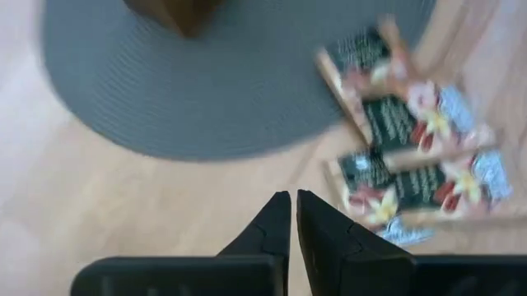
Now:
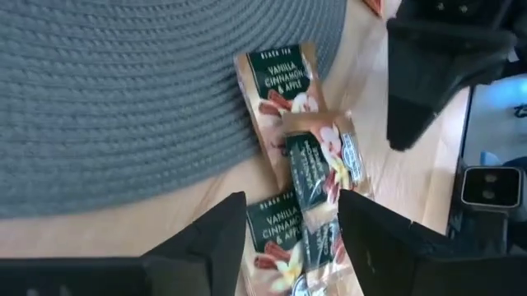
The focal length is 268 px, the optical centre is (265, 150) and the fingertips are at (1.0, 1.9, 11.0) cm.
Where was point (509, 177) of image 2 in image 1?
out of view
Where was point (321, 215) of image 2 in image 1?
[412, 164]
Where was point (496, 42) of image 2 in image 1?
out of view
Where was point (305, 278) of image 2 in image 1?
[400, 218]
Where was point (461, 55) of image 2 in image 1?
out of view
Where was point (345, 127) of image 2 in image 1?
[448, 82]
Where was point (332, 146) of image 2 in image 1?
[424, 102]
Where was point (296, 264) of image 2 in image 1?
[390, 205]
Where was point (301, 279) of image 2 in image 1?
[397, 219]
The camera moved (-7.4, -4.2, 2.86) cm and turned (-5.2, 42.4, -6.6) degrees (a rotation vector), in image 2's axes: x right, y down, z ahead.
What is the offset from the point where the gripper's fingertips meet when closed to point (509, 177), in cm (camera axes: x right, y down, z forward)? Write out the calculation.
Match in image 1: out of view, so can't triangulate
Estimated depth ≈ 24.3 cm
Right of the camera ≈ 22.4 cm
Down from the camera ≈ 2.4 cm
Offset = (right, down, depth) - fingertips = (22.4, 2.4, 24.3) - (1.0, 1.9, 11.0) = (21.4, 0.5, 13.3) cm
Between the fingers? no
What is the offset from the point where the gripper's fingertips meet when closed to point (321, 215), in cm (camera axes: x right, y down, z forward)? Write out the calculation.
Match in image 1: (412, 164)
Lens distortion: small
Without the rotation = (412, 164) rotated by (5.2, -42.4, 6.6) degrees = (199, 142)
Parallax in x = 199 - 321 = -122 px
Pixels from centre = 199 - 265 = -66 px
Depth = (focal length × move right - pixels from centre × move ahead) / parallax = (268 × (-7.4) - (-66) × 2.86) / (-122) = (-1983.2 - (-188.76)) / (-122) = -1794.44 / (-122) = 14.7 cm
Right of the camera = (x - centre x) × depth / focal length = (321 - 265) × 14.7 / 268 = 3.1 cm
Down from the camera = (y - centre y) × depth / focal length = (215 - 150) × 14.7 / 268 = 3.6 cm
Offset = (right, down, depth) - fingertips = (3.1, 3.6, 14.7) - (1.0, 1.9, 11.0) = (2.1, 1.7, 3.7) cm
Between the fingers? no
